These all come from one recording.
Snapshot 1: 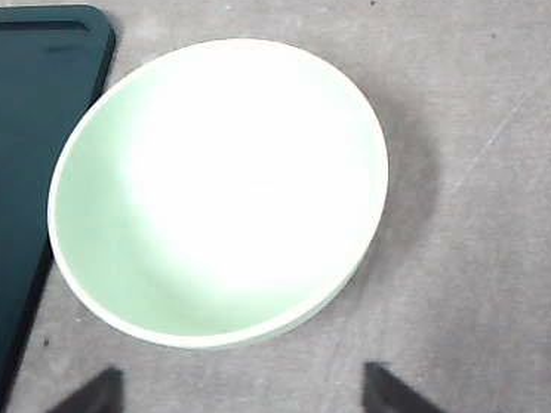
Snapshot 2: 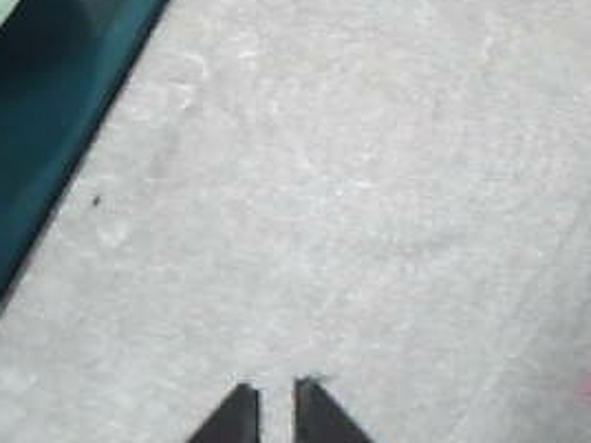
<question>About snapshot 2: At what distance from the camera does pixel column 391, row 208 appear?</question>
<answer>Around 31.2 centimeters</answer>
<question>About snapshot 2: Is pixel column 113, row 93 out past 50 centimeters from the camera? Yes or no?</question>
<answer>No</answer>
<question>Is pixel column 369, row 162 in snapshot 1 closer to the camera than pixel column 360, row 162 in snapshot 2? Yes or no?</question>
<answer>Yes</answer>
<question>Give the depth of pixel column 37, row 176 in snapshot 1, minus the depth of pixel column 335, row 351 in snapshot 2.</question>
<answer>5.0 centimeters</answer>
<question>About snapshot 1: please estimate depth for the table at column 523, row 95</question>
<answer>Around 31.9 centimeters</answer>
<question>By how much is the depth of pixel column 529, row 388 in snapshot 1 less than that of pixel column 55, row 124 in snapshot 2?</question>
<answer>5.7 centimeters</answer>
